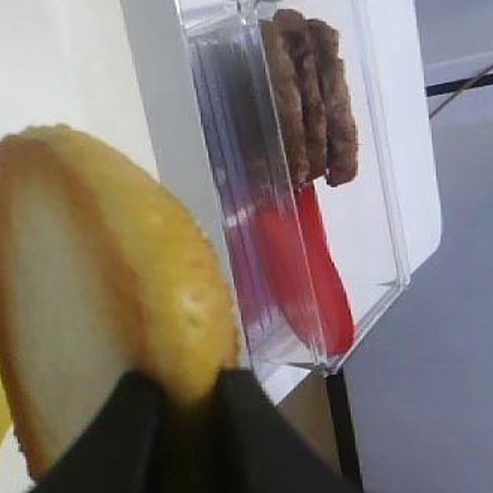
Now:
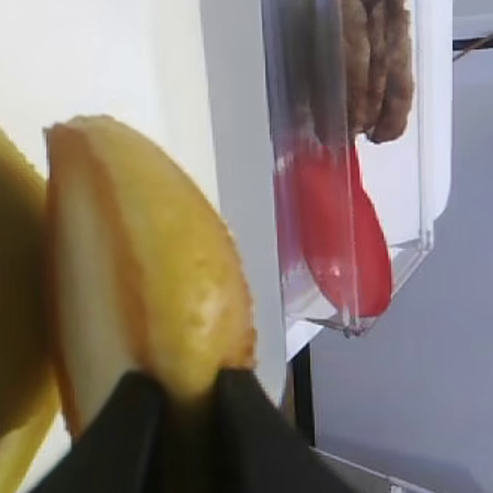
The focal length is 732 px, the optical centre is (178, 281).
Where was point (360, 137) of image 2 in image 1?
[318, 181]
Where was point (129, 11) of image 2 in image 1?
[61, 88]
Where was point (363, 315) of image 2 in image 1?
[331, 353]
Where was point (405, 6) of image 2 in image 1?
[339, 56]
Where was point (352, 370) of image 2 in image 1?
[393, 420]
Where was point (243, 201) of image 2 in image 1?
hidden
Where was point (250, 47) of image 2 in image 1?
[187, 109]
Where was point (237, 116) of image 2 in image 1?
[183, 173]
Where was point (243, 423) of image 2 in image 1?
on the gripper
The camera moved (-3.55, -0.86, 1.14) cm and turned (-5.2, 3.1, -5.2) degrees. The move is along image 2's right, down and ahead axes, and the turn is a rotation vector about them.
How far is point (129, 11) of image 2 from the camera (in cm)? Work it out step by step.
Same point in image 1: (61, 88)
Lens distortion: small
With the camera's turn undone = (61, 88) rotated by (5.2, -3.1, 5.2) degrees = (38, 1)
Parallax in x = 38 - 129 = -91 px
Pixels from centre = 38 - 178 = -140 px
Depth = (focal length · move right - pixels from centre · move ahead) / parallax = (732 · (-3.55) - (-140) · 1.14) / (-91) = (-2598.6 - (-159.6)) / (-91) = -2439 / (-91) = 26.8 cm
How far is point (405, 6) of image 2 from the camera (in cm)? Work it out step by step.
Same point in image 1: (339, 56)
Lens distortion: small
With the camera's turn undone = (339, 56) rotated by (5.2, -3.1, 5.2) degrees = (325, -2)
Parallax in x = 325 - 405 = -80 px
Pixels from centre = 325 - 178 = 147 px
Depth = (focal length · move right - pixels from centre · move ahead) / parallax = (732 · (-3.55) - 147 · 1.14) / (-80) = (-2598.6 - 167.58) / (-80) = -2766.18 / (-80) = 34.6 cm
